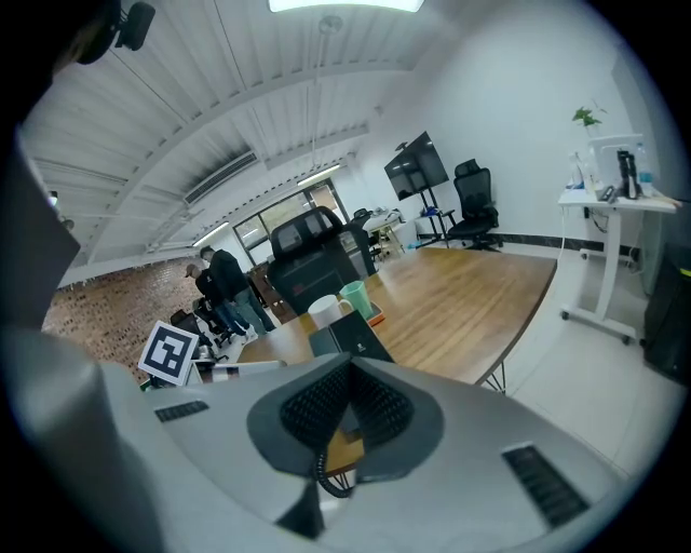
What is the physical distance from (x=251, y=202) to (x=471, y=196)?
4.88m

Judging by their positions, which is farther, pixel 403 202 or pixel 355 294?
pixel 403 202

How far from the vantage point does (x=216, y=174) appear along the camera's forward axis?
5.716 ft

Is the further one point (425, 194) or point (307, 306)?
point (425, 194)

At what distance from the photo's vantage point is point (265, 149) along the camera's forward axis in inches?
87.44

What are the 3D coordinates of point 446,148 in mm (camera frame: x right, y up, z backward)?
(1265, 1617, -1574)

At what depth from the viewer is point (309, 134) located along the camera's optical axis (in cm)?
240.2

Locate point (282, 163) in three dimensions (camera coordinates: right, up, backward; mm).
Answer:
(-1261, 2177, -2690)

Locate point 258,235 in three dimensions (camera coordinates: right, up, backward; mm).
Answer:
(-2547, 1132, -4289)

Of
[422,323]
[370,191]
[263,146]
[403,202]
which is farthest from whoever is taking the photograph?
[370,191]

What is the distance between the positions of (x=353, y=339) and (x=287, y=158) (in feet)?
11.82

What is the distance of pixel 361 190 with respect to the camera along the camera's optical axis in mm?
4257

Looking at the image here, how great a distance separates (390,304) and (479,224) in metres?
1.69

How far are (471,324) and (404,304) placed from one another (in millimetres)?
186

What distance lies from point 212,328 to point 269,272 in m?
3.21

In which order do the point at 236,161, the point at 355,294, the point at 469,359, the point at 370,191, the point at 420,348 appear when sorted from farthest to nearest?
1. the point at 370,191
2. the point at 236,161
3. the point at 355,294
4. the point at 420,348
5. the point at 469,359

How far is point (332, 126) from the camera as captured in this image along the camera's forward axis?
242.6cm

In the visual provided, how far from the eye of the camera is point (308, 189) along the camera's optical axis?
13.558 ft

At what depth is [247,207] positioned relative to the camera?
3932 mm

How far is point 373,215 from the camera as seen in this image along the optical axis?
8.733ft

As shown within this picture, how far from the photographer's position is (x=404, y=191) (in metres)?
2.46

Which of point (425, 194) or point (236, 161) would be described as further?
point (425, 194)

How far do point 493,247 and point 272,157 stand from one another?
12.756 feet
